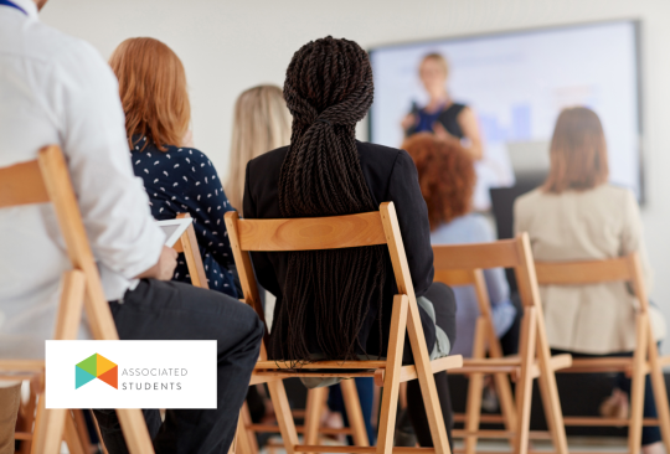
The seated audience member at (x=344, y=185) is how far from the camera? Round it.
Looking through the camera, the seated audience member at (x=344, y=185) is about 2.8 metres away.
How far off is the seated audience member at (x=344, y=185) from the spot at pixel (x=416, y=215)? Round it.
Taking depth into account, the spot at pixel (x=416, y=215) and the seated audience member at (x=344, y=185) are 0.2 metres apart.
Find the distance between the spot at pixel (x=263, y=107) and the spot at pixel (x=324, y=274). Round it.
The spot at pixel (x=324, y=274) lies at a distance from the spot at pixel (x=263, y=107) of about 1.4 metres.
From this vantage point, how far off is the spot at pixel (x=263, y=107)? Round it.
The estimated depth of the spot at pixel (x=263, y=107) from the camera is 4.1 metres.
